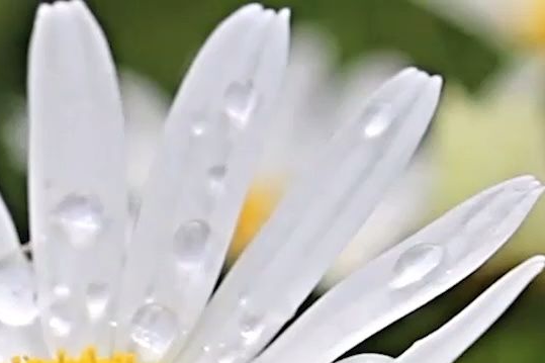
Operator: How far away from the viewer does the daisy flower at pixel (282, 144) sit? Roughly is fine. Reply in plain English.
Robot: Relative to the camera, the daisy flower at pixel (282, 144) sits at a depth of 21 cm.
